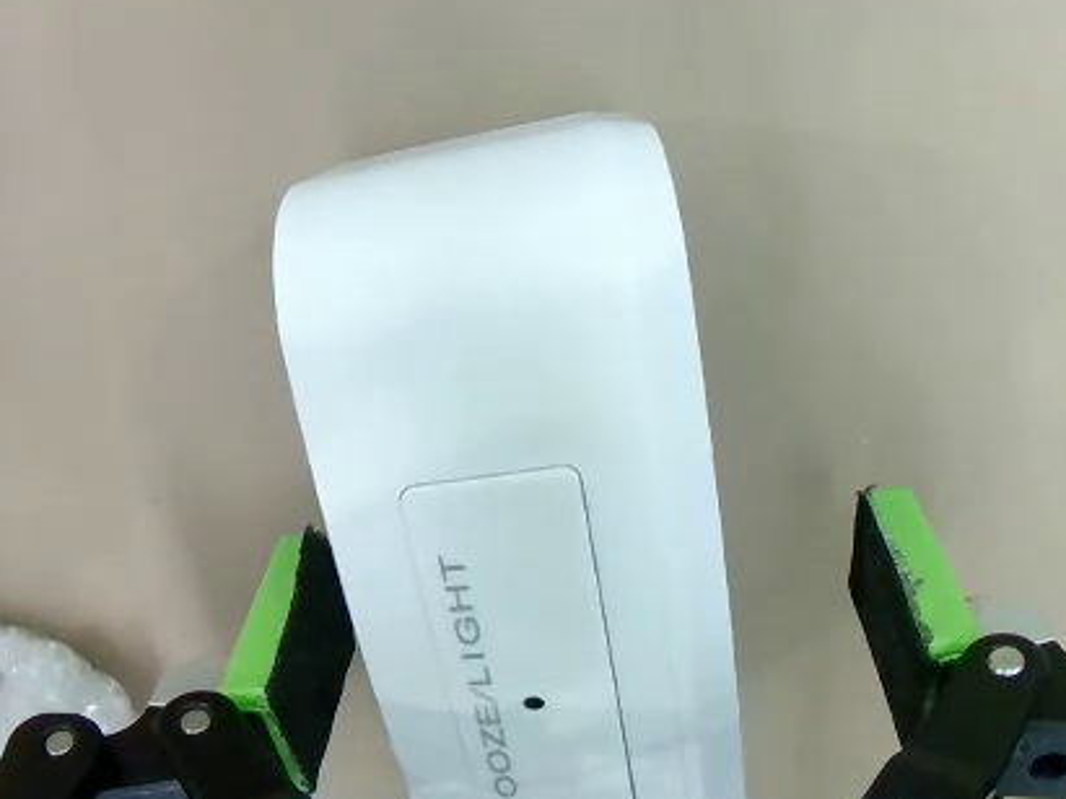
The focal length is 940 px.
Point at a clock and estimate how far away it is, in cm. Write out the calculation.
Position in the image: (488, 310)
Edges: (325, 523), (713, 470)
Apparent span = sqrt((713 - 325)^2 + (523 - 470)^2) = 392 px
Real span: about 4.7 cm
Depth = focal length * real span / apparent span = 940 * 4.7 / 392 = 11.3 cm
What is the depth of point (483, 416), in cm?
10.7
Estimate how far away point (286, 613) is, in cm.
11.8
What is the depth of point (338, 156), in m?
0.168
